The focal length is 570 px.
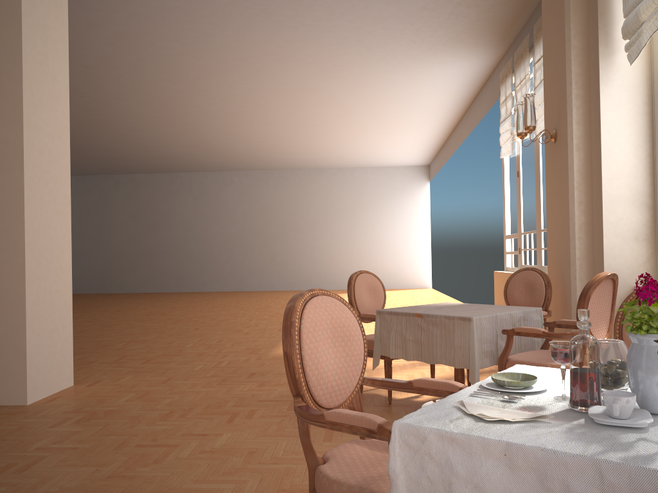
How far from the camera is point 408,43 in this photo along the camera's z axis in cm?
791

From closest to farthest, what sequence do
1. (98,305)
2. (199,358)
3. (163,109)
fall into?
(199,358)
(163,109)
(98,305)

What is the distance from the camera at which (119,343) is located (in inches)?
286

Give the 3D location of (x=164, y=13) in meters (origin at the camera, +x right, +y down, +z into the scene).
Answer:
(-1.97, -2.87, 6.82)

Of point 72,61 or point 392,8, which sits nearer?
point 392,8

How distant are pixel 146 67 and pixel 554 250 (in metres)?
6.81

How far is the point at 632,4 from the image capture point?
3738 mm

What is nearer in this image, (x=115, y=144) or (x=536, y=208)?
(x=536, y=208)

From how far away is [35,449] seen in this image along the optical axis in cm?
316

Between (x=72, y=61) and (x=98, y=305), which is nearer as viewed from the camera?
(x=72, y=61)

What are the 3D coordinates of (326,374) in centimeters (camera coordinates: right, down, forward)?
(-1, 38, 177)

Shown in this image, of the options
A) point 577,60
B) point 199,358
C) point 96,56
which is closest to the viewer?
point 577,60

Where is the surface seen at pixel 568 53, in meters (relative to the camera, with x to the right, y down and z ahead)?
(1.75, -1.46, 4.16)

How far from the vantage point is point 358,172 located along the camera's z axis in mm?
18649

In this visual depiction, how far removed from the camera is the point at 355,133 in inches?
533

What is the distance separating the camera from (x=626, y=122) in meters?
3.94

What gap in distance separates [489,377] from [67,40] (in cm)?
468

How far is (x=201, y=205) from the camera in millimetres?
18996

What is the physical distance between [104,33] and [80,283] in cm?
1366

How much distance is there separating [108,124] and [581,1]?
1049 centimetres

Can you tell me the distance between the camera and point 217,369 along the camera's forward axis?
539 centimetres

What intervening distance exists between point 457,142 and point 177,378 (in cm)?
955

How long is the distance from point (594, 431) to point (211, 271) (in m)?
18.4
